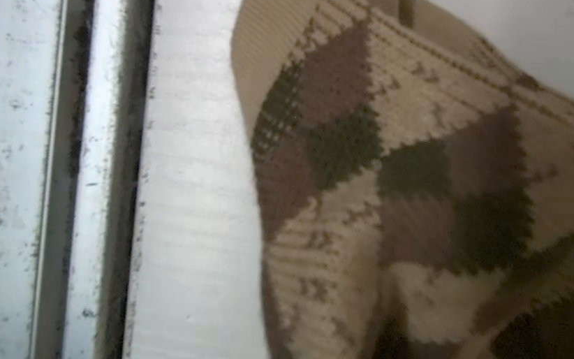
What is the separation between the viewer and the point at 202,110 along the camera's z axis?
5.05 inches

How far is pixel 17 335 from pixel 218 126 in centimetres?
7.8

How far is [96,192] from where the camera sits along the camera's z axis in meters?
0.135

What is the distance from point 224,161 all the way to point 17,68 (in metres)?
0.063

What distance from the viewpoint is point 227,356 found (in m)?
0.137

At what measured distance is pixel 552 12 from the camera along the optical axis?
0.356 ft

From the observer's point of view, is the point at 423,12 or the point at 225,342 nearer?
the point at 423,12

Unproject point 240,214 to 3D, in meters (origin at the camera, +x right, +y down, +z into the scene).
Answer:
(-0.012, 0.008, 0.131)

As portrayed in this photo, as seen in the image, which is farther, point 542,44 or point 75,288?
point 75,288

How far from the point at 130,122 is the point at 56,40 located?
0.095 feet

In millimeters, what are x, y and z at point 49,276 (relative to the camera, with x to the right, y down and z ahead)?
(-64, 23, 142)

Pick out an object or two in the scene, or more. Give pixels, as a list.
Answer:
- argyle sock [435,186]

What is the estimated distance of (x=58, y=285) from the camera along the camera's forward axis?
0.142 meters

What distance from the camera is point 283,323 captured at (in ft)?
0.248

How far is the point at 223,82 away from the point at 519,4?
3.12 inches

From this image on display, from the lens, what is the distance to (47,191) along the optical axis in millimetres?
137

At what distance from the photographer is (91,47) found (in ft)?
0.426
